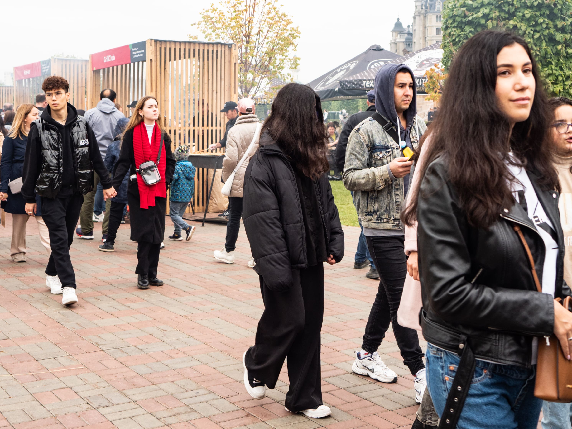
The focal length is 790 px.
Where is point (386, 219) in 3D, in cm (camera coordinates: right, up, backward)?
(64, -3, -504)

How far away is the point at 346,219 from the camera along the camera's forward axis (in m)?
15.3

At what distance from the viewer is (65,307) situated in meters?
7.61

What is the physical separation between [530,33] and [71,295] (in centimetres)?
2174

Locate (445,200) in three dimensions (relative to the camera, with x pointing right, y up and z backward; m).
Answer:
(0.45, 0.04, -2.21)

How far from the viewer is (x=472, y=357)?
2.22 meters

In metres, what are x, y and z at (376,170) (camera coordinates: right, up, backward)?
(0.57, 0.28, -4.97)

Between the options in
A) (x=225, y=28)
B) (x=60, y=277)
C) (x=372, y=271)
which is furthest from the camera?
(x=225, y=28)

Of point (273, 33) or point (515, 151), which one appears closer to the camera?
point (515, 151)

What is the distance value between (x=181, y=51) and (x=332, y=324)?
28.9 ft

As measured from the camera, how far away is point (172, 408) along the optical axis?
498 cm

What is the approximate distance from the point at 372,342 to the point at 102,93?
831 cm

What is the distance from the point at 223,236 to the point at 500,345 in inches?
405

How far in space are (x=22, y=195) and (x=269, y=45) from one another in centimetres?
2757

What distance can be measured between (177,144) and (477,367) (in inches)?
495

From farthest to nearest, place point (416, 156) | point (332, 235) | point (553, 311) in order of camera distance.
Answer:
point (332, 235) → point (416, 156) → point (553, 311)

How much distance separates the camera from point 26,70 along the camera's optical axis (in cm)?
2436

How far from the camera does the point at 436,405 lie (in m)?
2.42

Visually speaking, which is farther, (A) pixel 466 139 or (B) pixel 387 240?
(B) pixel 387 240

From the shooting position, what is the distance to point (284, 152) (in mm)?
4729

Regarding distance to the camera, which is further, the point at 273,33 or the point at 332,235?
the point at 273,33

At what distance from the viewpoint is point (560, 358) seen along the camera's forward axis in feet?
7.21

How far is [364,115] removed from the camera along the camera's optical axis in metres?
5.76
